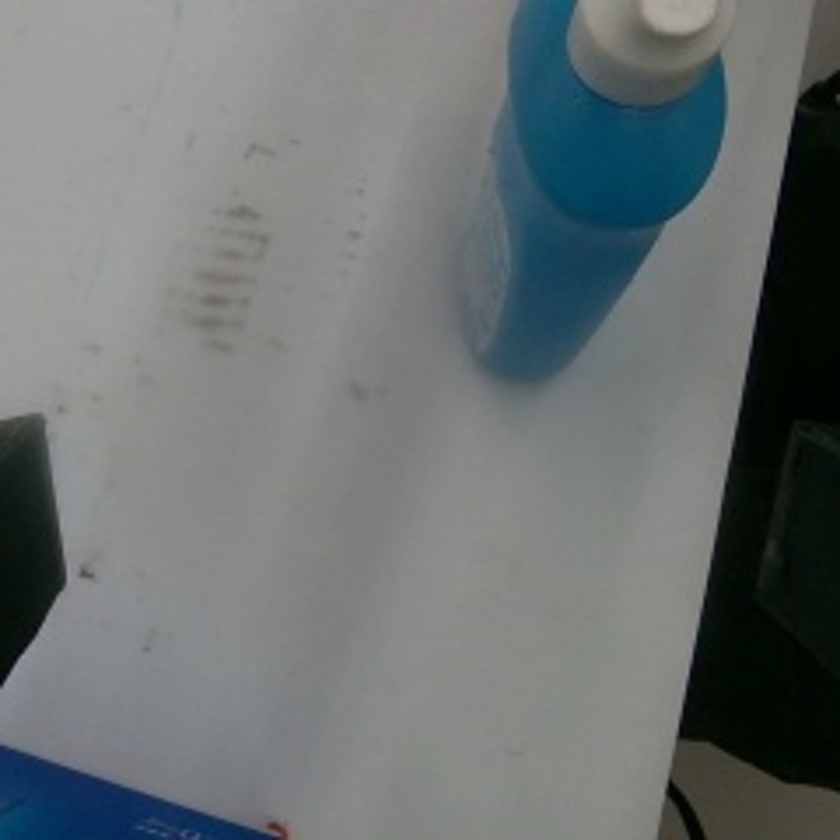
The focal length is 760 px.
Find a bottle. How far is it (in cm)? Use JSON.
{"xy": [607, 134], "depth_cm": 18.2}
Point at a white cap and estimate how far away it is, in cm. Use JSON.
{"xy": [645, 43], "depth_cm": 15.8}
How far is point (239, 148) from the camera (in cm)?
36.8
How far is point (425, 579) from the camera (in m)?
0.322
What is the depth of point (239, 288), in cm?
35.3
